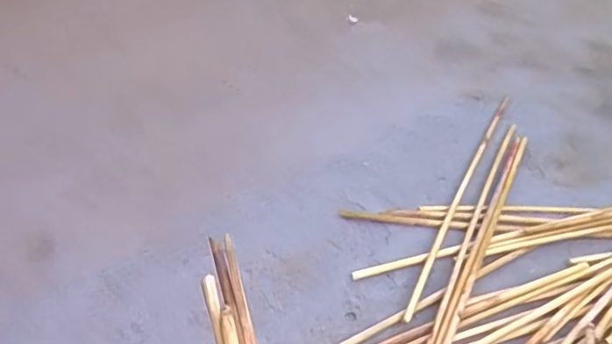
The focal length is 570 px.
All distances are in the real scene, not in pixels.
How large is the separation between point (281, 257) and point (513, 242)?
0.32 m

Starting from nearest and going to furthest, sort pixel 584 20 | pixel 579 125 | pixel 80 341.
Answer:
pixel 80 341 < pixel 579 125 < pixel 584 20

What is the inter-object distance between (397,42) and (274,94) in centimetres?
27.6

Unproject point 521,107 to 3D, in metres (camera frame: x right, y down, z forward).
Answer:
(0.378, -0.113, 0.997)

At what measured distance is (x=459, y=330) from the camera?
2.291ft

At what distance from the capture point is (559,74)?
1.08 meters

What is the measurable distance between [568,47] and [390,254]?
665 mm

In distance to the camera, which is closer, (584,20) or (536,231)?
(536,231)

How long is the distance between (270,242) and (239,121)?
253mm

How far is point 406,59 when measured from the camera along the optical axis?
1.07m

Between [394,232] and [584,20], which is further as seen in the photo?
[584,20]

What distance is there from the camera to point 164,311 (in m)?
0.71

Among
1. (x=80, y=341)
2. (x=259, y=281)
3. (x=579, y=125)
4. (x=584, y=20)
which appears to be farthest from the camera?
(x=584, y=20)

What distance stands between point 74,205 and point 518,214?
0.69 meters

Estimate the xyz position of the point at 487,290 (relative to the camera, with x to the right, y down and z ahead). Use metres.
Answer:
(0.241, 0.158, 0.753)

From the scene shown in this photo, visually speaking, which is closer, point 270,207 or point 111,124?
point 270,207

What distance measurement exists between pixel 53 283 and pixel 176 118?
35.5cm

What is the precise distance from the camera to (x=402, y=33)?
3.694 ft

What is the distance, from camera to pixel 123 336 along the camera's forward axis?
0.68 metres

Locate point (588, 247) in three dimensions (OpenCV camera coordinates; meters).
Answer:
(0.403, 0.108, 0.808)

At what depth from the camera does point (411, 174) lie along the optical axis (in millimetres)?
878

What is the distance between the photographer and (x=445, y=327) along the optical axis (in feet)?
2.29

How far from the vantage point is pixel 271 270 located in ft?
2.51
